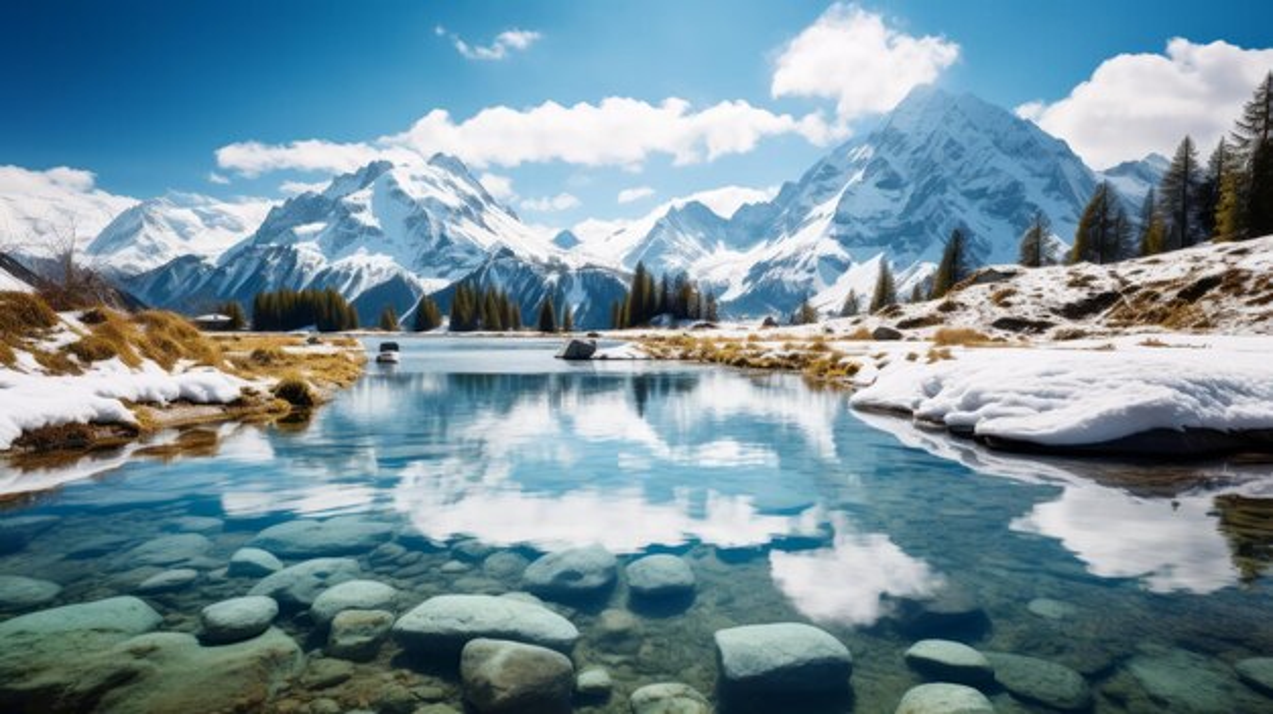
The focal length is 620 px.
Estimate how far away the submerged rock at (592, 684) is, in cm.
466.8
